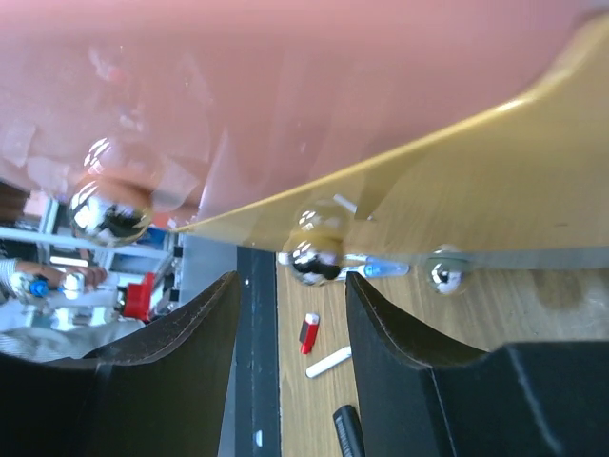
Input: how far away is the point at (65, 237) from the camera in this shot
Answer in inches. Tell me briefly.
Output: Maybe 78.3 inches.
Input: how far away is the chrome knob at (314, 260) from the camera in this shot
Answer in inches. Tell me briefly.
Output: Maybe 5.7 inches.
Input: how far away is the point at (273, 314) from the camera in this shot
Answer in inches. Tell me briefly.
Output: Maybe 18.8 inches.
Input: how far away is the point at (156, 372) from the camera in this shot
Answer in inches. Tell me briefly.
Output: Maybe 2.7 inches.
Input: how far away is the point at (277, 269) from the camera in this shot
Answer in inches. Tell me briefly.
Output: Maybe 19.2 inches.
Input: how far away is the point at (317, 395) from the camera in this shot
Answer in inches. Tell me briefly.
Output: Maybe 14.3 inches.
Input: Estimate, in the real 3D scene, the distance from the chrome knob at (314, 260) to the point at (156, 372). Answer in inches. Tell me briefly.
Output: Estimated: 3.3 inches.
